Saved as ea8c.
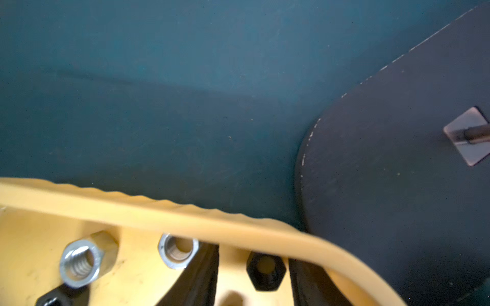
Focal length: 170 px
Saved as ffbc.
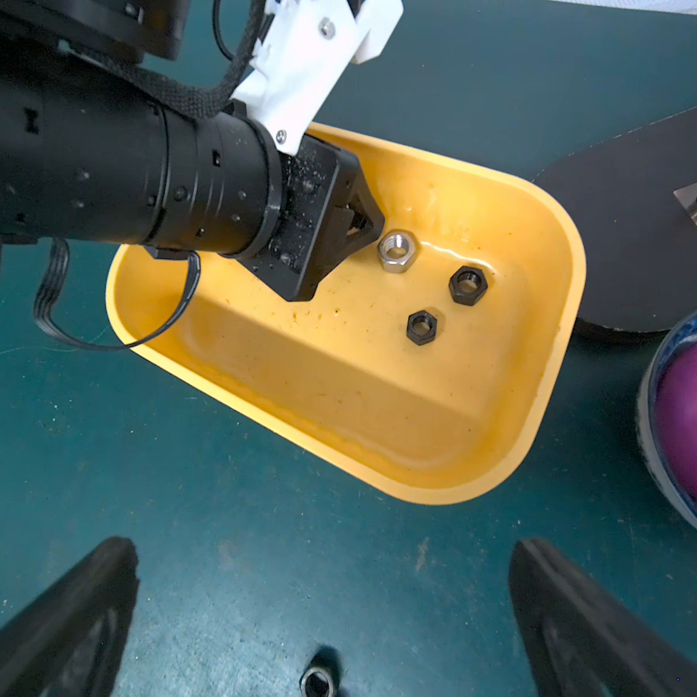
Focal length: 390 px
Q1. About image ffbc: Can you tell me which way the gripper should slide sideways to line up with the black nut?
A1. Right.

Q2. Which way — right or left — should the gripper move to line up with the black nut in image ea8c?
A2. Left.

